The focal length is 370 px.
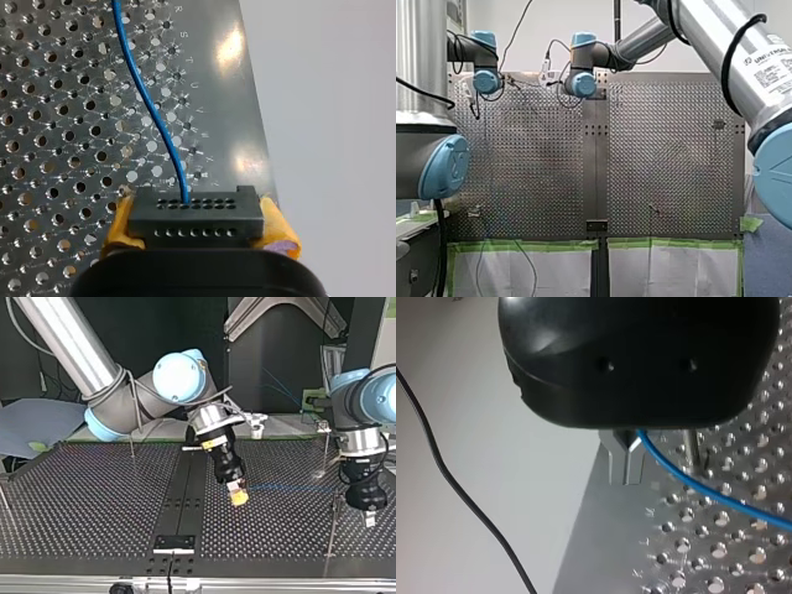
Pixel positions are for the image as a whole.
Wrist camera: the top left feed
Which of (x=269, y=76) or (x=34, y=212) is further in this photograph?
(x=269, y=76)

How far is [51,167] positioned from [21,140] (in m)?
0.029

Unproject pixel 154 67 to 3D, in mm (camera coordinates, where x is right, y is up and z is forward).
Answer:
(-34, 63, 291)

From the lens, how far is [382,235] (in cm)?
33.2

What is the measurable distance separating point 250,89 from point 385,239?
7.08 inches

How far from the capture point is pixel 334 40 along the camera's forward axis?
321 millimetres

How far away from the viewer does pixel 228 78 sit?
30.1 centimetres

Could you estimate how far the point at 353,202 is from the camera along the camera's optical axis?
32.6cm

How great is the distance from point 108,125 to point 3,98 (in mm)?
78

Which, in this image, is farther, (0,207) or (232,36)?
(232,36)

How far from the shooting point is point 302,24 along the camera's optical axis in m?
0.316

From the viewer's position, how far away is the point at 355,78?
0.324 m

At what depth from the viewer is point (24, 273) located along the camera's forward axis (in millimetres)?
272

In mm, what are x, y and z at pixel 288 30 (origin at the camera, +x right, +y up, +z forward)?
(75, 98, 314)

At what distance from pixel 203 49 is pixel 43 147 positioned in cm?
14.4

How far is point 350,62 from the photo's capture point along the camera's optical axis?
1.061ft

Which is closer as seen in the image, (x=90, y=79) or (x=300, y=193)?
(x=90, y=79)
